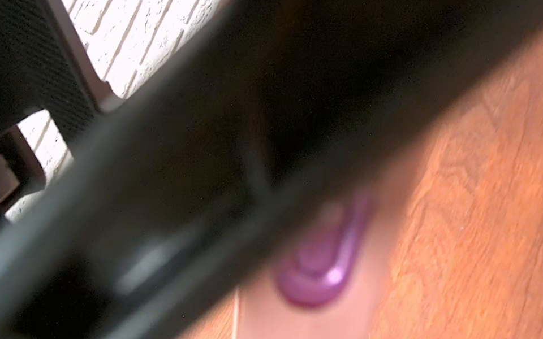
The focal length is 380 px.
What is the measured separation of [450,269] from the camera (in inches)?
7.68

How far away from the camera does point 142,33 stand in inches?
27.96

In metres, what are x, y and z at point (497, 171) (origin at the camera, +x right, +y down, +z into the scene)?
(0.115, 0.001, 0.199)

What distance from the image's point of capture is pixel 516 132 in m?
0.201

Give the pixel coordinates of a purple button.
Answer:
(321, 260)

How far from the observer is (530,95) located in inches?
8.02

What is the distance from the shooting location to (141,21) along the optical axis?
0.707 metres

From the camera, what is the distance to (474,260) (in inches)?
7.41

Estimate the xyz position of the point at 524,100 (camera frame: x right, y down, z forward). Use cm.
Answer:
(13.1, -3.3, 20.5)

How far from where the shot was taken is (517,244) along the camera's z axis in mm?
177

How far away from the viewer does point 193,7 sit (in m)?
0.761
